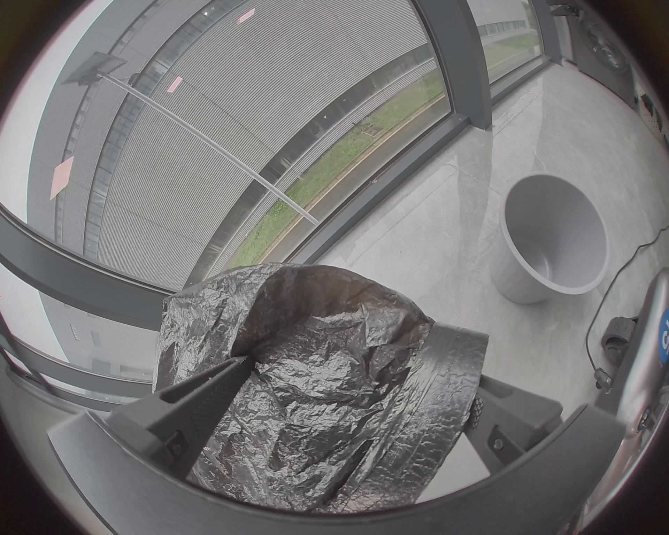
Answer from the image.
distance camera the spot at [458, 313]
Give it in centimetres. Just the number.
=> 41.1
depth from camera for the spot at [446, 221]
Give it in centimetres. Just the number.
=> 49.8
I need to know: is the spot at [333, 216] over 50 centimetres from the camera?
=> Yes
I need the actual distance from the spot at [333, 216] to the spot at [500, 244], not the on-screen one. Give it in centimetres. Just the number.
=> 57.6
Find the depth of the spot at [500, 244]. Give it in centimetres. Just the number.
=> 39.2
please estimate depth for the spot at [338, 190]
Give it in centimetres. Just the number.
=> 63.4
